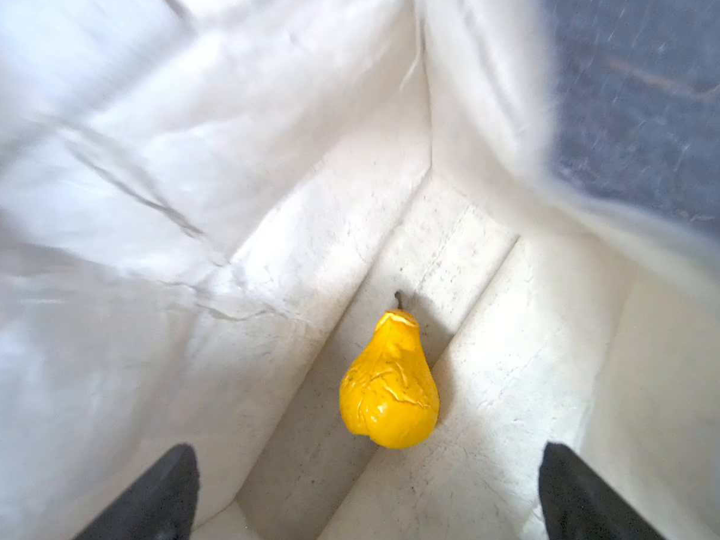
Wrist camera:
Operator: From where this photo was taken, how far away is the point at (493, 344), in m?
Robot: 0.289 metres.
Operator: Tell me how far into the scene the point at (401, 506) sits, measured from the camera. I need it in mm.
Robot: 285 millimetres.
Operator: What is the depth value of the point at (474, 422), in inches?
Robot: 11.1 inches.
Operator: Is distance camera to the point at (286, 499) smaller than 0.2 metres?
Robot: No.
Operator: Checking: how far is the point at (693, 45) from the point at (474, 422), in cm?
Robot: 32.7 centimetres.
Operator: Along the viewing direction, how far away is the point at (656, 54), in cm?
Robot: 31.0 centimetres.
